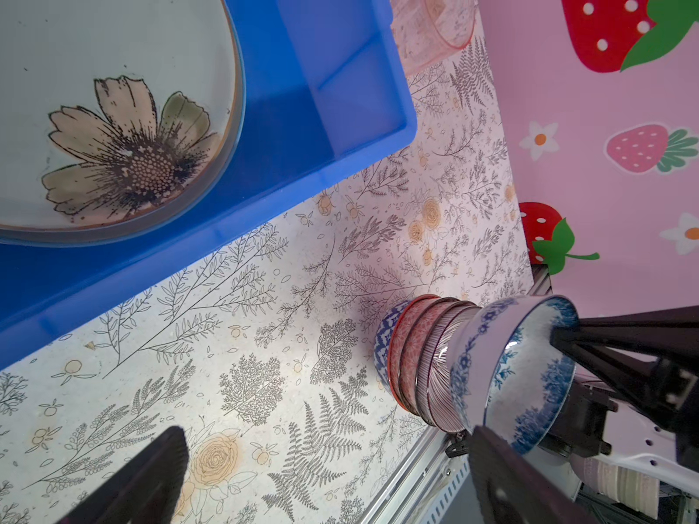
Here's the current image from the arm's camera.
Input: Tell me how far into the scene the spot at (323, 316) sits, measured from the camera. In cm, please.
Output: The camera is 30cm from the spot at (323, 316).
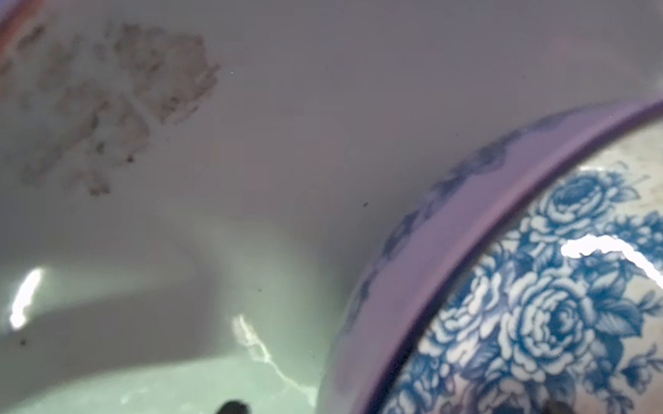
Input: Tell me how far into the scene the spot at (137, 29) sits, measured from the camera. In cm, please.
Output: The camera is 8cm from the spot at (137, 29).
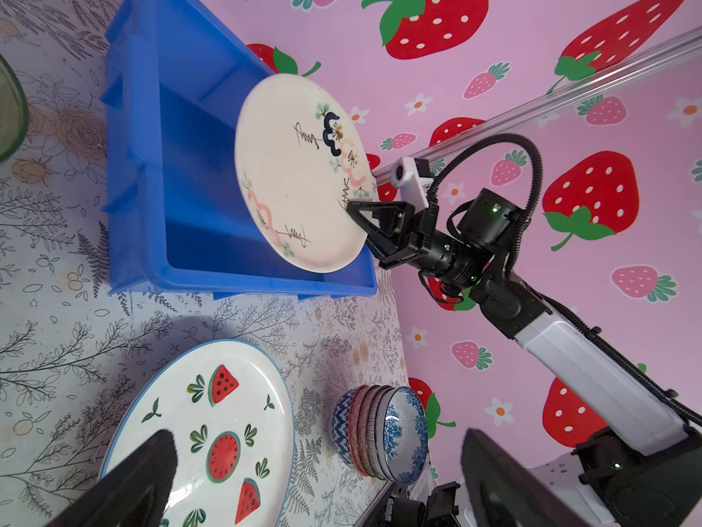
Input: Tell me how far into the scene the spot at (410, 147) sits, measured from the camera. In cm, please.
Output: The camera is 89cm from the spot at (410, 147).
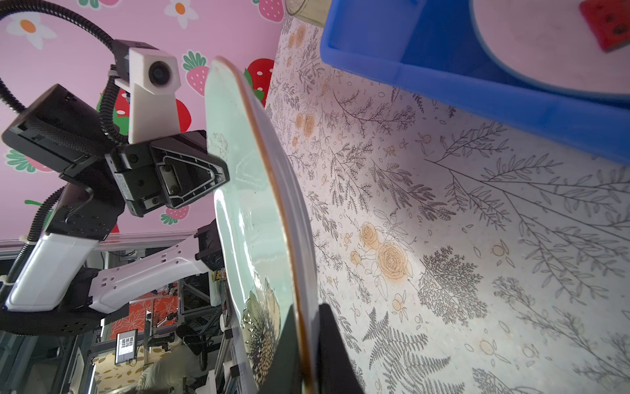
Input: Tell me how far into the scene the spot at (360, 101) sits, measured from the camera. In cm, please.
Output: The camera is 30cm from the spot at (360, 101).
